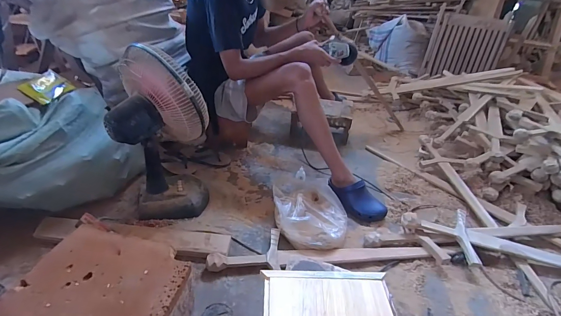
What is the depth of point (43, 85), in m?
0.960
